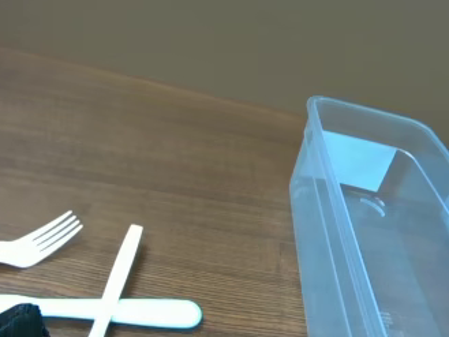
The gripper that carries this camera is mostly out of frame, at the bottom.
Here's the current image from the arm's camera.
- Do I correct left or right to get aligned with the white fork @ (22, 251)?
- The white fork @ (22, 251) is positioned to the gripper's left.
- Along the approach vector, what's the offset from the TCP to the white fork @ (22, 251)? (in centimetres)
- The along-axis distance from the fingertips to the white fork @ (22, 251) works out to 17.5 cm.
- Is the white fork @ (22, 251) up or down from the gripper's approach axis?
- In the end effector's frame, the vertical direction toward the white fork @ (22, 251) is down.
